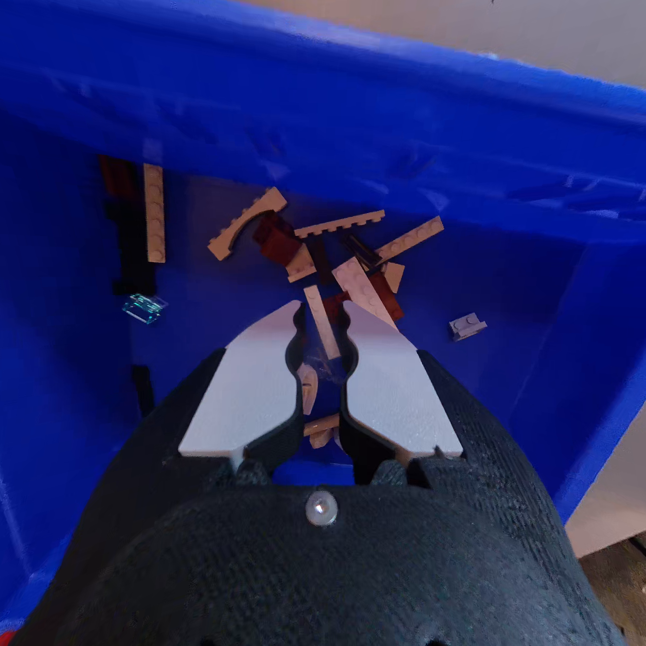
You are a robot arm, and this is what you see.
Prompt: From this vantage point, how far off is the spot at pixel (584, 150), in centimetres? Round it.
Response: Around 6 centimetres.

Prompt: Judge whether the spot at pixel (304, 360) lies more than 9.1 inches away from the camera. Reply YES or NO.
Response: NO

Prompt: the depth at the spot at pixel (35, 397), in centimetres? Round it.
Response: The camera is 12 centimetres from the spot at pixel (35, 397).

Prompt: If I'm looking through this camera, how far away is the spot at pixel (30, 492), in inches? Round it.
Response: Estimated at 5 inches.

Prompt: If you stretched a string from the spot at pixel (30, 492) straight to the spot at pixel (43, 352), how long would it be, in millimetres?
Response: Close to 64 millimetres.

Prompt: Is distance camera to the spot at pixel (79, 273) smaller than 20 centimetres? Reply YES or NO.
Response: YES

